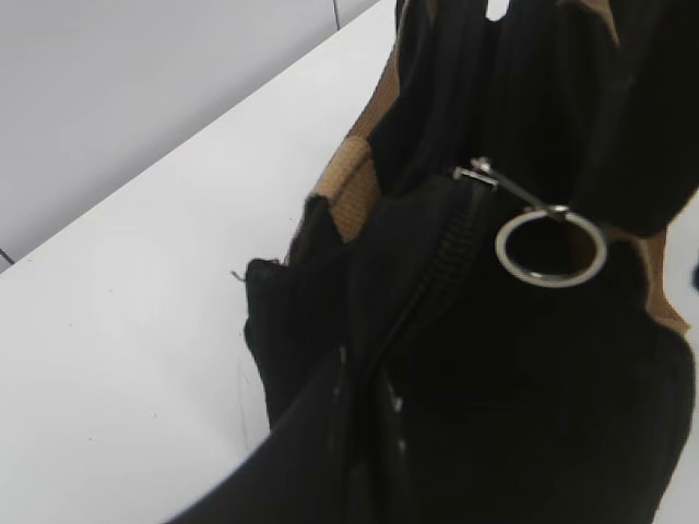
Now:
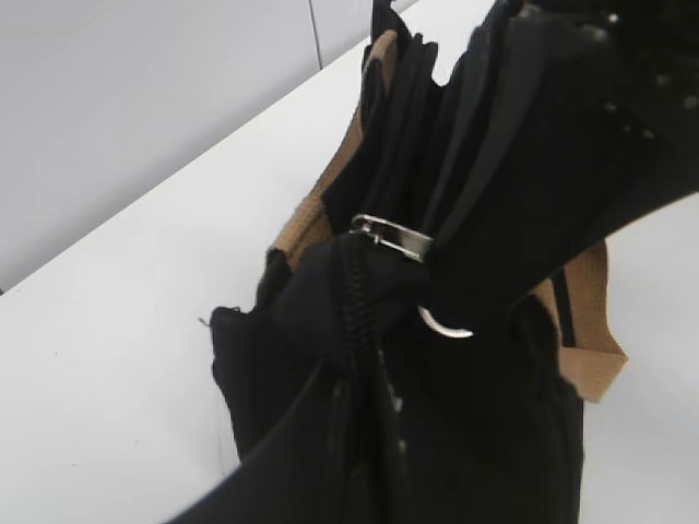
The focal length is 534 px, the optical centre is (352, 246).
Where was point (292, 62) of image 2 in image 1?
[308, 22]
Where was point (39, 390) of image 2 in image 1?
[53, 361]
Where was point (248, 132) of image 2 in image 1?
[264, 95]
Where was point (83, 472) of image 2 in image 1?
[100, 446]
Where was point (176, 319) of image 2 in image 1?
[194, 288]
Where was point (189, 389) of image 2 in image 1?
[209, 360]
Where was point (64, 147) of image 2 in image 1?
[73, 111]
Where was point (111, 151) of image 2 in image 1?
[122, 115]
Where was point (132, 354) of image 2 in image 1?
[149, 324]
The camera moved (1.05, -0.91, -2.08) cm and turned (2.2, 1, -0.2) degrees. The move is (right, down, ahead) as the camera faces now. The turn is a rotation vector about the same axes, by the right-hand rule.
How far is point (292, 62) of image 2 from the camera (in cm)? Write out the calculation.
Match in image 1: (308, 22)
Lens distortion: small
Without the rotation = (308, 22) rotated by (-2.2, -1, 0.2) degrees = (300, 45)
Shift in y = 45 - 62 = -17 px
Pixels from centre = 45 - 246 = -201 px
Depth = (focal length * move down - pixels from centre * move ahead) / shift = (534 * (-0.91) - (-201) * (-2.08)) / (-17) = (-485.94 - 418.08) / (-17) = -904.02 / (-17) = 53.2 cm
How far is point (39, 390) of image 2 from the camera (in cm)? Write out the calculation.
Match in image 1: (53, 361)
Lens distortion: small
Without the rotation = (53, 361) rotated by (-2.2, -1, 0.2) degrees = (37, 383)
Shift in y = 383 - 390 = -7 px, too small to triangulate
Depth ~ 31.1 cm
